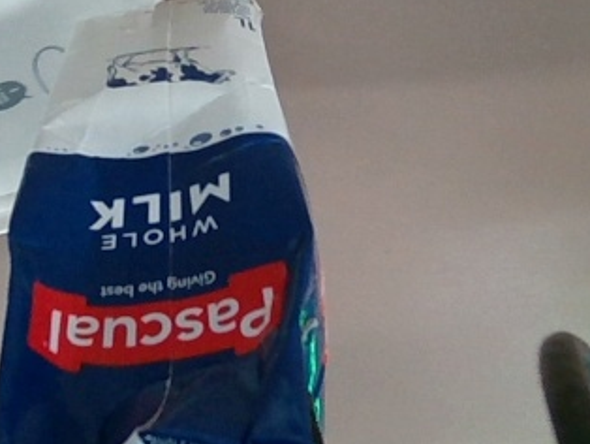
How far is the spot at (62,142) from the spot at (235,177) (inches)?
about 2.0 in
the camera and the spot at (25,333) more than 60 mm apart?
yes
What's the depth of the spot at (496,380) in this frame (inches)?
about 21.5 in
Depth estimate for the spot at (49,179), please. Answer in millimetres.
about 175 mm
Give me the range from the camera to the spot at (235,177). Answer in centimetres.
about 17.2 cm
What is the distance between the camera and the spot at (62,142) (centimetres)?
about 18.9 cm
